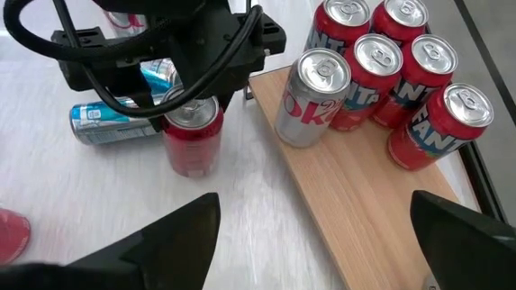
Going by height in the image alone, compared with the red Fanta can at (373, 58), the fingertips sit lower.
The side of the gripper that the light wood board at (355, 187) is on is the right.
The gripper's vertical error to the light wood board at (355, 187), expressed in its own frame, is 0.109 m down.
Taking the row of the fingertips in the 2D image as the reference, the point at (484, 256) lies below it.
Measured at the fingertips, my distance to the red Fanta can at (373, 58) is 0.243 m.
